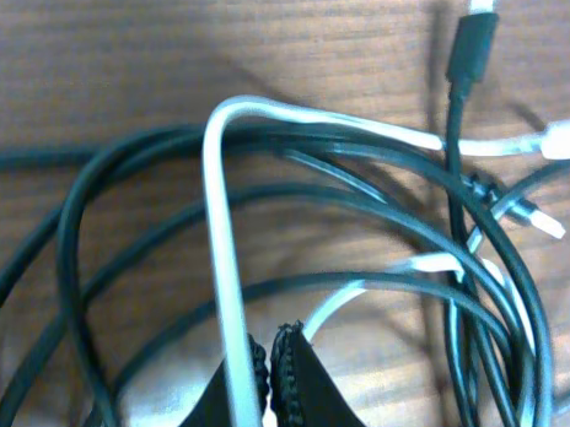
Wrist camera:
**Question:** Let me know the depth of the spot at pixel [457, 385].
**Answer:** 13.4 centimetres

**Question:** At what distance from the camera does the spot at pixel [139, 88] appear?
**Answer:** 11.0 centimetres

**Question:** What's the depth of the spot at pixel [420, 100] in this frame?
**Answer:** 13.9 centimetres

**Question:** How far is the spot at pixel [347, 383] from where the picture was taken?
**Answer:** 12.6 centimetres

**Question:** depth of the spot at pixel [504, 38]
**Answer:** 15.1 centimetres

**Question:** Range to the spot at pixel [35, 353]?
**Answer:** 9.7 centimetres

**Question:** what is distance of the spot at pixel [130, 365] to the camera
**Answer:** 10.5 centimetres

